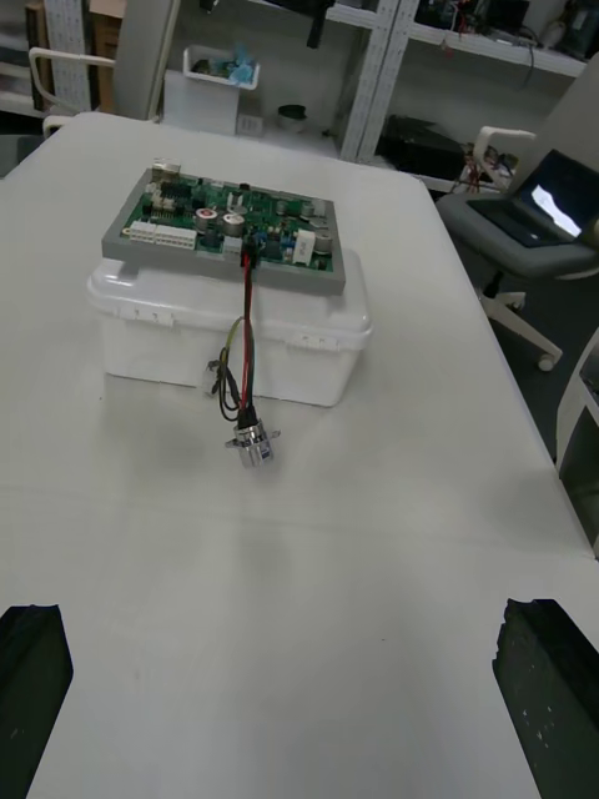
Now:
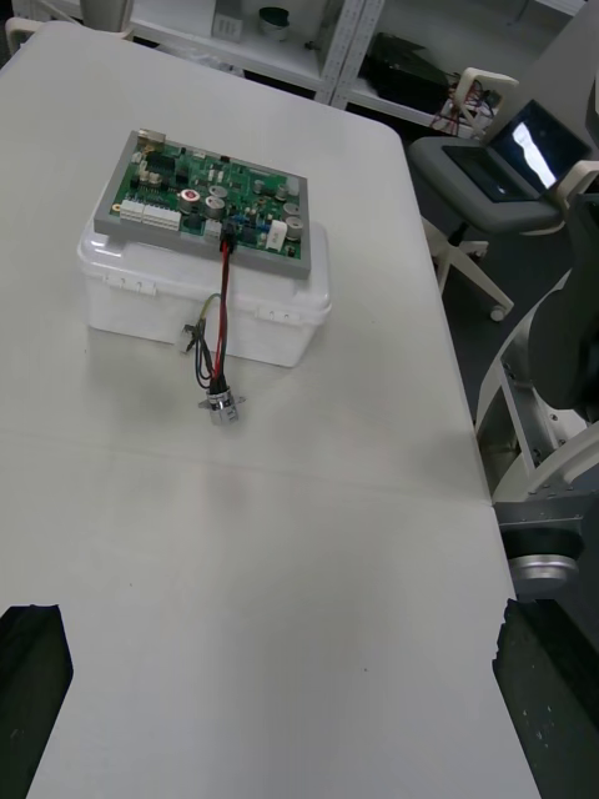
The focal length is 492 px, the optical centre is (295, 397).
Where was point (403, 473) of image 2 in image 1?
[477, 522]
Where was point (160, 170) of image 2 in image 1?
[175, 197]
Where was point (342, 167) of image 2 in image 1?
[369, 213]
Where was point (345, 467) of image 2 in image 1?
[405, 517]
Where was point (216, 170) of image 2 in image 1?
[235, 196]
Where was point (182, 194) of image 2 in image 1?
[198, 212]
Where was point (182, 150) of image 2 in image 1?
[199, 181]
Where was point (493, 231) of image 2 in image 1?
[530, 276]
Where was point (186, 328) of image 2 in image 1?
[210, 366]
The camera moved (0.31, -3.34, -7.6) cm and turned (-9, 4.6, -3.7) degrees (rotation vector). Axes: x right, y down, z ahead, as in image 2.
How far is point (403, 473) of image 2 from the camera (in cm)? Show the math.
In image 1: (477, 522)
Lens distortion: small
With the camera's turn undone = (477, 522) rotated by (9, -4.6, 3.7) degrees = (423, 450)
Parallax in y = 450 - 473 = -23 px
Pixels from centre = 450 - 397 = 53 px
Depth = (focal length × move down - pixels from centre × move ahead) / parallax = (492 × (-3.34) - 53 × (-7.6)) / (-23) = (-1643.28 - (-402.8)) / (-23) = -1240.48 / (-23) = 53.9 cm
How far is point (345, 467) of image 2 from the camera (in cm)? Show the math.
In image 1: (405, 517)
Lens distortion: small
With the camera's turn undone = (405, 517) rotated by (9, -4.6, 3.7) degrees = (357, 442)
Parallax in y = 442 - 467 = -25 px
Pixels from centre = 442 - 397 = 45 px
Depth = (focal length × move down - pixels from centre × move ahead) / parallax = (492 × (-3.34) - 45 × (-7.6)) / (-25) = (-1643.28 - (-342)) / (-25) = -1301.28 / (-25) = 52.1 cm
